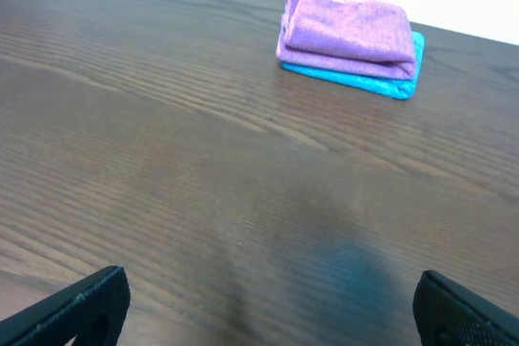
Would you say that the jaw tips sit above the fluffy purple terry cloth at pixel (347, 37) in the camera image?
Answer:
No.
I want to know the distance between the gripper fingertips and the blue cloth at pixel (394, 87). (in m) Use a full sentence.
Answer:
The Euclidean distance from the gripper fingertips to the blue cloth at pixel (394, 87) is 0.320 m.
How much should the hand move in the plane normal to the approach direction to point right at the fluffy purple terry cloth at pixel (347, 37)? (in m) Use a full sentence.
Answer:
To center the fluffy purple terry cloth at pixel (347, 37) on the tool axis, the gripper moves 0.083 m right and 0.057 m up.
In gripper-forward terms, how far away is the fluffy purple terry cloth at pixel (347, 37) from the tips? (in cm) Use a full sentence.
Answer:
Depth-wise, along the approach, the fluffy purple terry cloth at pixel (347, 37) lies in front of the fingers by 29.4 cm.
